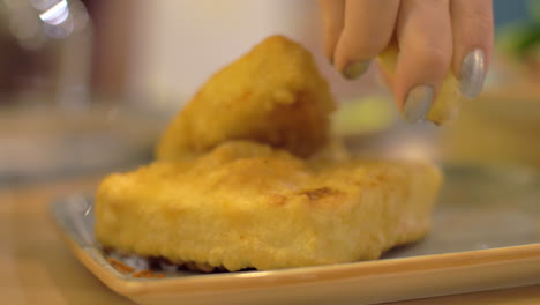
<question>In the real world, how long is the battered fried food at (264,209)? No need to be exact. Say it as you would aloud.</question>
<answer>nine centimetres</answer>
